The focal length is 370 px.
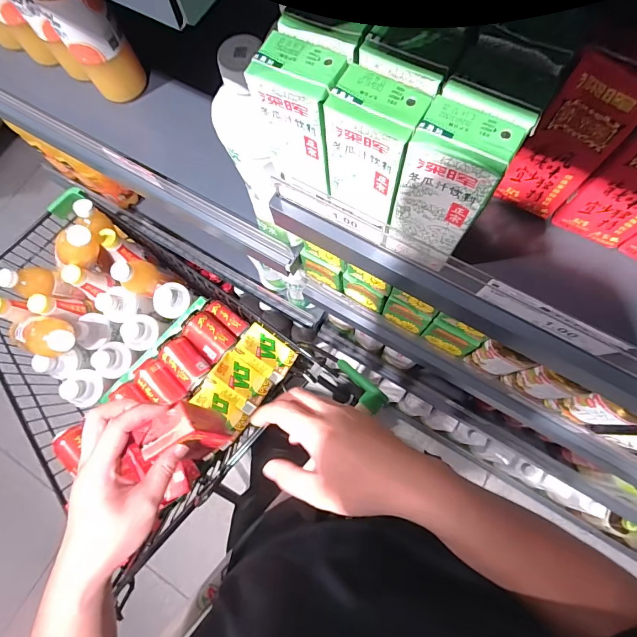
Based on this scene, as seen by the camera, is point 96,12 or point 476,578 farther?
point 96,12

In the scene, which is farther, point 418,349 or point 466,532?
point 418,349

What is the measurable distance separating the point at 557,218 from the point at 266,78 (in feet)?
0.865

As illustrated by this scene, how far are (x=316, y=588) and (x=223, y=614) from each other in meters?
0.084

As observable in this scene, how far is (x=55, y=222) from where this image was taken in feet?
2.876

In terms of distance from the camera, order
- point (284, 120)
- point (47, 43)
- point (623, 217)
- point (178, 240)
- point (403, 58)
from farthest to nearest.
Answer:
point (178, 240), point (47, 43), point (623, 217), point (284, 120), point (403, 58)

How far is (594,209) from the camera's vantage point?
0.291 metres

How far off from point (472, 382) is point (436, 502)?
320 millimetres

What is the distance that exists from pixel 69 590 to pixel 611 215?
1.737 ft

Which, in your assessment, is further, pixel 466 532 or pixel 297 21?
pixel 466 532

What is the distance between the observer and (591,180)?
0.899ft

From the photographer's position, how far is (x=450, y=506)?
0.941ft

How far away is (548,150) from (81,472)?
454 mm

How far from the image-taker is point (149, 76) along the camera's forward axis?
634 mm

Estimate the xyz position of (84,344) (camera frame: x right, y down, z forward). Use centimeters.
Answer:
(-55.0, 6.0, 87.2)

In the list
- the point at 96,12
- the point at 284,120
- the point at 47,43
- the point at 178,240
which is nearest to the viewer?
the point at 284,120

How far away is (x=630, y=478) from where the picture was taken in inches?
20.92

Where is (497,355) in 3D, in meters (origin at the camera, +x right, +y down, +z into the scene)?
(0.221, 0.046, 0.458)

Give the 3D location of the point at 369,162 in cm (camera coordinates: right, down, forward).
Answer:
(3.4, -10.4, 24.8)

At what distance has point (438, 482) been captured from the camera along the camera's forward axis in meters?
0.297

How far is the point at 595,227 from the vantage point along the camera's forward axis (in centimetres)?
30.6

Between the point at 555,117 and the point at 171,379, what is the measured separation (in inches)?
28.78

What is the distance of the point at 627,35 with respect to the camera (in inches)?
14.97
